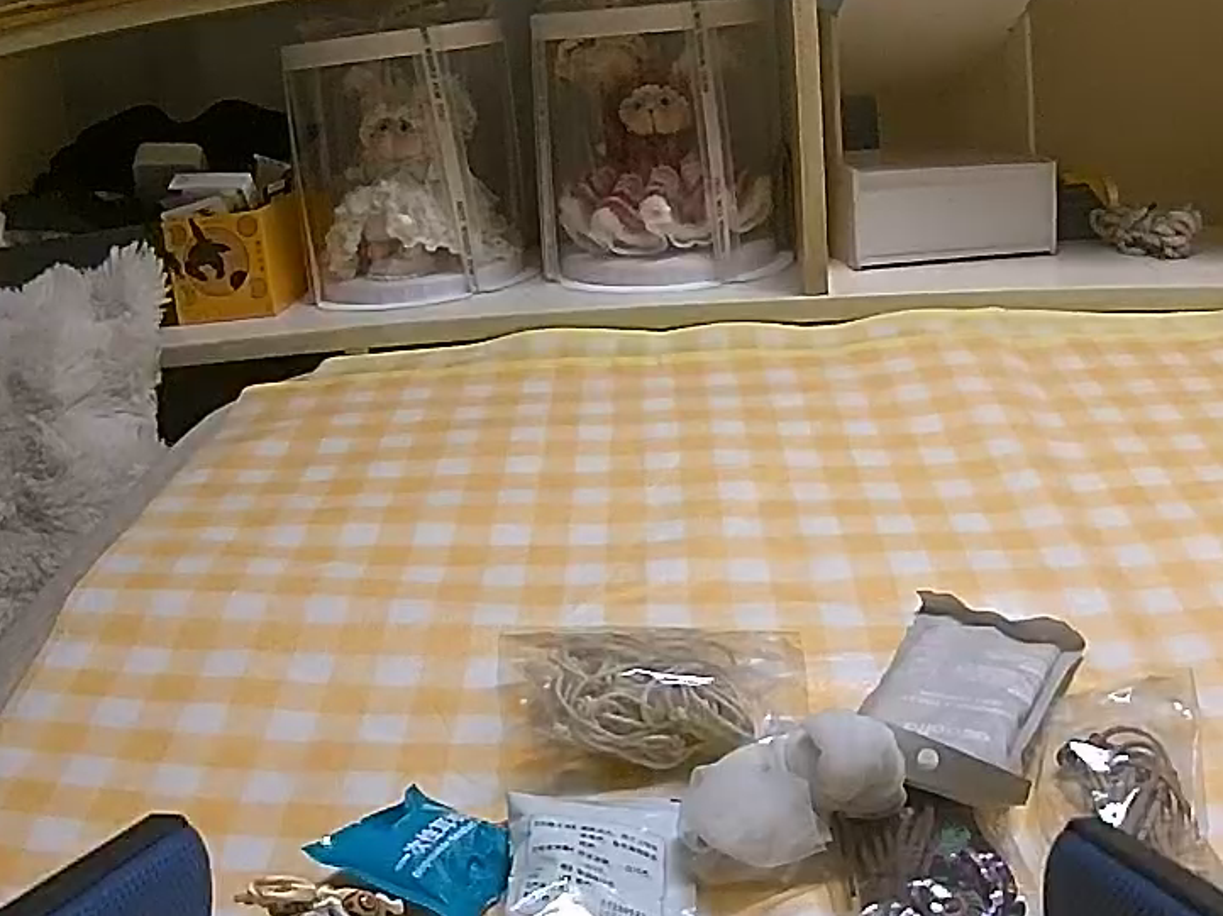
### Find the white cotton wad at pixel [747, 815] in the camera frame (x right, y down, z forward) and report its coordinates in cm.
(4.0, 9.2, 40.9)

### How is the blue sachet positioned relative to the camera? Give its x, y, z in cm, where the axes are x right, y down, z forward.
(-6.6, 10.5, 40.8)

